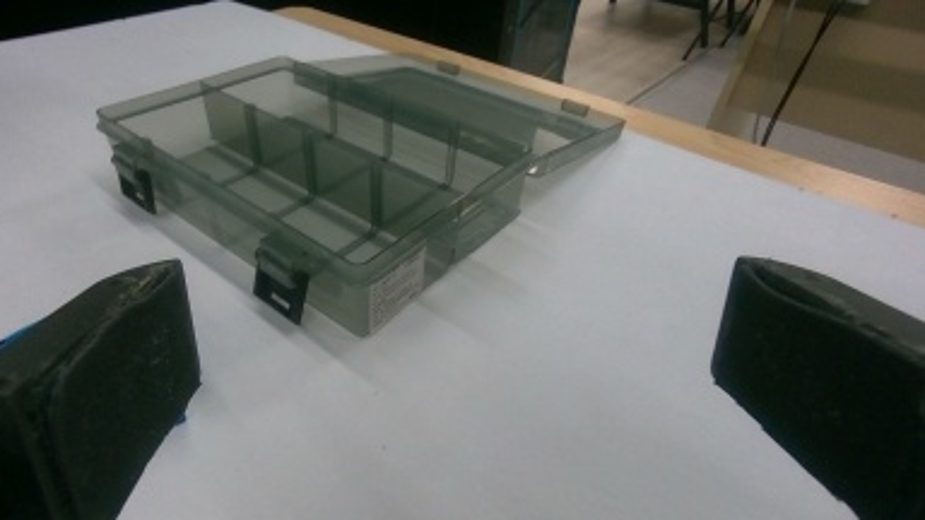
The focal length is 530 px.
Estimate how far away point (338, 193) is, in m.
0.283
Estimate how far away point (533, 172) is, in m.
0.274
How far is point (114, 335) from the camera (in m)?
0.063
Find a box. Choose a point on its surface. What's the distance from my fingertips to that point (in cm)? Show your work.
Where the fingertips would meet: at (457, 316), depth ≈ 11.2 cm
Box: at (328, 179), depth ≈ 28.2 cm
Ahead = object depth − fingertip depth = 28.2 − 11.2 = 17.0 cm
Right of the fingertips ≈ -5.6 cm
Down from the fingertips ≈ -6.4 cm
Distance = √(ahead² + right² + down²) = √(17.0² + (-5.6)² + (-6.4)²) = 19.0 cm
